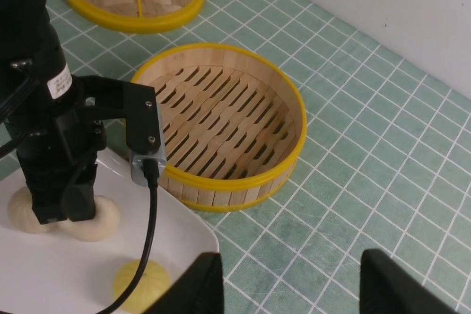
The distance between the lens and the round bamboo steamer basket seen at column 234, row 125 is 57.1 cm.
